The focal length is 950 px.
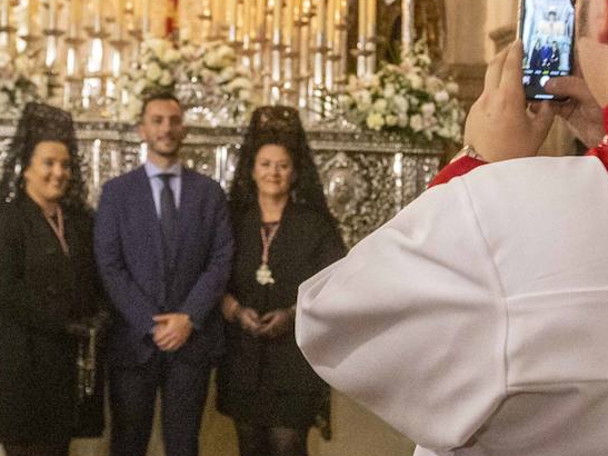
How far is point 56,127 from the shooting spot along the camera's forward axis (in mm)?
3807

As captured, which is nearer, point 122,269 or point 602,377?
point 602,377

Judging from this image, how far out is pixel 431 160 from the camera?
4702 millimetres

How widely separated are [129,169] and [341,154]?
1.00 metres

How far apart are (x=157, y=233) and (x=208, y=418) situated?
1.24 meters

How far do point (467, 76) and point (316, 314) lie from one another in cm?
576

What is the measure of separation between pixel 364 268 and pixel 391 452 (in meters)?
3.85

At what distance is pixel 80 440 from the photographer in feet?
14.6

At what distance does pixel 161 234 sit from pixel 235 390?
686mm

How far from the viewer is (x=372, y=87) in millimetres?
4608

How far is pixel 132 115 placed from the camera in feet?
14.5

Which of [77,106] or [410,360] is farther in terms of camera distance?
[77,106]

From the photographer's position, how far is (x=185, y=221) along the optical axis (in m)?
3.81

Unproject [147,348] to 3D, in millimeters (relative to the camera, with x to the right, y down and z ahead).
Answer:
(-608, 465, 3709)

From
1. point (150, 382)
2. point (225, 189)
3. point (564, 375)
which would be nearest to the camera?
point (564, 375)

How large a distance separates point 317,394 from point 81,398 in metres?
0.91

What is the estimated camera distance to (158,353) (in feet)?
12.3

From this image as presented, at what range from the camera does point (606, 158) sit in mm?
978

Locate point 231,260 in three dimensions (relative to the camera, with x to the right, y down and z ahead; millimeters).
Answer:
(-293, 131, 3869)

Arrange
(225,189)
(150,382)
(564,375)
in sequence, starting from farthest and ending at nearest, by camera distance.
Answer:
(225,189) → (150,382) → (564,375)

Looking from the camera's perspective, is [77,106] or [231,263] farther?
[77,106]

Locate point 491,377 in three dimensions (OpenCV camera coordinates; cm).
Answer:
(18, 14, 92)

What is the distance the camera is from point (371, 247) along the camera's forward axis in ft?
3.29
